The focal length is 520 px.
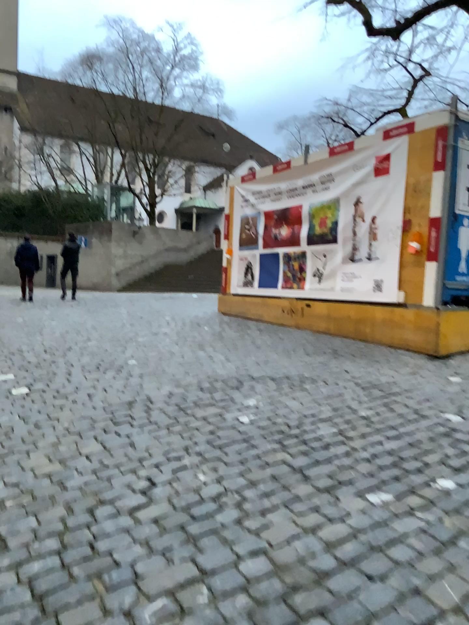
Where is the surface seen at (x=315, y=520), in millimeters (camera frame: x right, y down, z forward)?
(373, 980, 2355)

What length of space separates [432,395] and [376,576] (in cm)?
249

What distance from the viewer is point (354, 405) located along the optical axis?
397cm

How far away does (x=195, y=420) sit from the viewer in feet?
12.0

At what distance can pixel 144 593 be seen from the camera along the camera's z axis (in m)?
1.87

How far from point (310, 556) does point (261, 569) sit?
22 centimetres

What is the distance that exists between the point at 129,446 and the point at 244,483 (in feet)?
2.74

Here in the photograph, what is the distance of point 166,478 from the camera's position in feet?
9.07

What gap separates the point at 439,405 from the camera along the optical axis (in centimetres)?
395

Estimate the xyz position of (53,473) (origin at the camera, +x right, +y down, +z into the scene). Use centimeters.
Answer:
(-98, 92, 281)

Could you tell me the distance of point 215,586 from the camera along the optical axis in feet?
6.27

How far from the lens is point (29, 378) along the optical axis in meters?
4.59

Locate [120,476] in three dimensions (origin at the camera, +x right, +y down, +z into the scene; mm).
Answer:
(-615, 921, 2783)

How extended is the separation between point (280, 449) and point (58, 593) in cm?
159

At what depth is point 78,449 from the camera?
313 cm

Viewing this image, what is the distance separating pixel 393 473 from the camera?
9.29ft
